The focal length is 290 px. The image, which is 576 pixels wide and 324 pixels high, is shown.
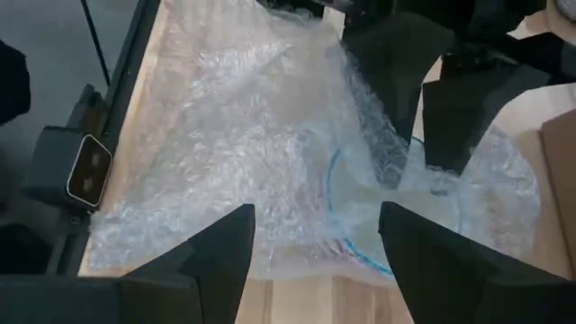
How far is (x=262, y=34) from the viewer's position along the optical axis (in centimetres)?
32.1

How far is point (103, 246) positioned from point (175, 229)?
0.052 metres

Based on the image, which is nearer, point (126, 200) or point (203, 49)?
point (126, 200)

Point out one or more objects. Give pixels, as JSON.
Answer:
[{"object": "wrap", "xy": [233, 135]}]

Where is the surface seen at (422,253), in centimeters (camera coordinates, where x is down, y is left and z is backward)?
(2.4, -3.6, -7.7)

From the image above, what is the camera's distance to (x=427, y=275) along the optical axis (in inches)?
2.97

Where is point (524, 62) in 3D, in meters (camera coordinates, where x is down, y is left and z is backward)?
(-0.056, -0.131, -0.160)

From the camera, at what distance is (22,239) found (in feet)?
0.678

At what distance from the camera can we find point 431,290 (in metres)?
0.074

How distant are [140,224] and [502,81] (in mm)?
263

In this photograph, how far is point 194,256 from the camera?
65mm

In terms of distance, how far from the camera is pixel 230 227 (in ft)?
0.269

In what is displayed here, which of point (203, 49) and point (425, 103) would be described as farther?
point (203, 49)

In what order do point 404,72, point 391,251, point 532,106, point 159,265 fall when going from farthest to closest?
point 532,106, point 404,72, point 391,251, point 159,265

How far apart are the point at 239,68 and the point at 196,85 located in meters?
0.047

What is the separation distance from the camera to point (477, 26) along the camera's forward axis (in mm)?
149

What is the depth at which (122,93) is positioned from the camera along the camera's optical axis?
0.873 ft

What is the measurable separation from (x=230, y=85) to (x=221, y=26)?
3.24 inches
